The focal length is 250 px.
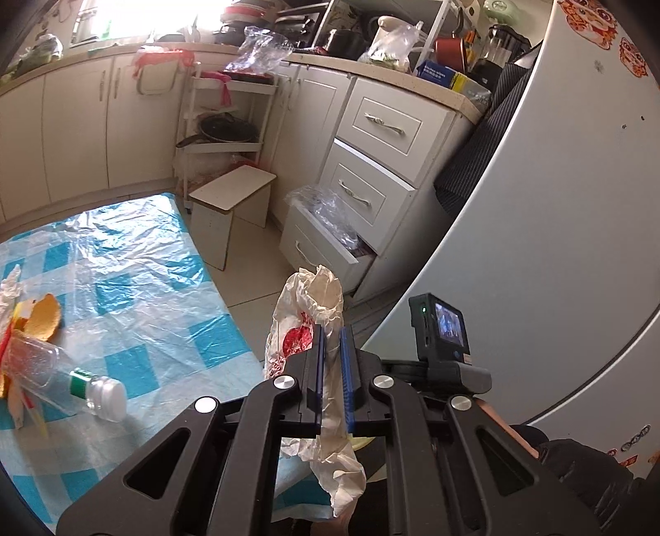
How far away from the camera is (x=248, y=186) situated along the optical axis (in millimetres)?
867

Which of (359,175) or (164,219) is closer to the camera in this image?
(164,219)

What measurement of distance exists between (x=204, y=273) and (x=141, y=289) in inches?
3.59

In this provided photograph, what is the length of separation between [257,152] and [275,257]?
1.666 feet

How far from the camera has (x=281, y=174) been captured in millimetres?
992

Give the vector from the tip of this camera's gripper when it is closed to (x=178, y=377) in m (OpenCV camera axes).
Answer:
(-0.148, 0.074, 0.073)

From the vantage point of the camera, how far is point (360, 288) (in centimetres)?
82.4

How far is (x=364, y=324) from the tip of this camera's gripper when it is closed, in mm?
828

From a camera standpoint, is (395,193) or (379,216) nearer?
(395,193)

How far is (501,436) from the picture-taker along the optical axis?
0.045 meters

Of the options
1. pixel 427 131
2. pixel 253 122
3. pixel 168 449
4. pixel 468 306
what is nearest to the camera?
pixel 168 449

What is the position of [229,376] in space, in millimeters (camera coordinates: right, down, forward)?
(-99, 108, 226)

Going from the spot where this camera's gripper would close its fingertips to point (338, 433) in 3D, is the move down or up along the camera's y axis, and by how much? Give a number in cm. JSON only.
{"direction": "down", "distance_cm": 5.0}

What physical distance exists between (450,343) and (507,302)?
0.644 feet

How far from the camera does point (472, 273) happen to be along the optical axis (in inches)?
14.99

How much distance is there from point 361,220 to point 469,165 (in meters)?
0.345

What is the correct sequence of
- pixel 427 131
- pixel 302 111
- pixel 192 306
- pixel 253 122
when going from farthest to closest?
pixel 253 122 > pixel 302 111 > pixel 427 131 > pixel 192 306

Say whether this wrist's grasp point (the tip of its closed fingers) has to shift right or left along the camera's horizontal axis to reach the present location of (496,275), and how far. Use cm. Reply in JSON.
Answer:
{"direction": "right", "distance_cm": 27.5}

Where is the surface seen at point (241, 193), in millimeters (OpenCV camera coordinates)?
(-297, -256, 814)

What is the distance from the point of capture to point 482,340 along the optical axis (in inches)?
15.27

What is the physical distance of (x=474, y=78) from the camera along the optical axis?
59.3 cm

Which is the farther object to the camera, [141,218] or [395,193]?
[395,193]

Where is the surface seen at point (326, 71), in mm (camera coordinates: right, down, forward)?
(-6, -665, 673)

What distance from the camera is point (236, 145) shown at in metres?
0.967

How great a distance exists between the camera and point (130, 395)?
0.168 meters

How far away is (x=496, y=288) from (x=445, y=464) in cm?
39.2

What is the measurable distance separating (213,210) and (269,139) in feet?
1.587
